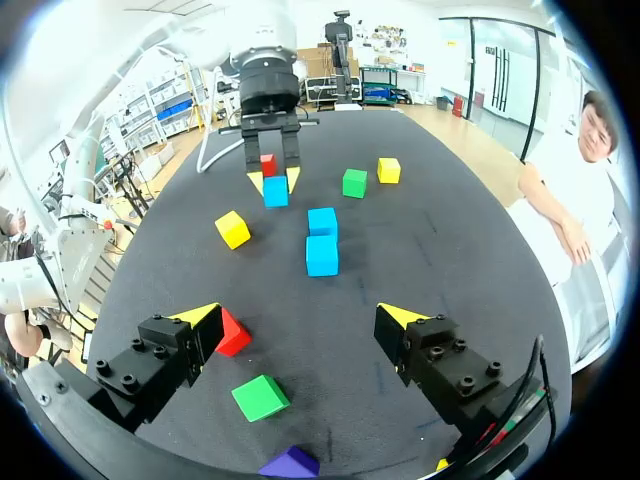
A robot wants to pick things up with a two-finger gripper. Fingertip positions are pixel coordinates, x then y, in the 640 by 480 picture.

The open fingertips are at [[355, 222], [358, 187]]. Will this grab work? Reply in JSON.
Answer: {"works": false, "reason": "finger_hits_object"}

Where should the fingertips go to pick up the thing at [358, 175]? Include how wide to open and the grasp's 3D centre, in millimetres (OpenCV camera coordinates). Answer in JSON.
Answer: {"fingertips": [[337, 185], [372, 190]], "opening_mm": 53, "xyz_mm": [72, -66, 300]}

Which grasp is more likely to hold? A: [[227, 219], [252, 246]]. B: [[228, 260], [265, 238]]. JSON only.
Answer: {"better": "A", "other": "misses"}

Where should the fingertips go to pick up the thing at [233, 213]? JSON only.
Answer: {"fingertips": [[217, 246], [251, 223]]}

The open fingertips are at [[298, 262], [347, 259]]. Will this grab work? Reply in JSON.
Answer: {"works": true}

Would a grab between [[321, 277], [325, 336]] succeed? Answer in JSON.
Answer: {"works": false, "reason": "misses"}

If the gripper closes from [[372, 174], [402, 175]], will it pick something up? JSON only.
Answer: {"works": true}

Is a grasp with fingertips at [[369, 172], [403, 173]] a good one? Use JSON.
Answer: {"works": true}

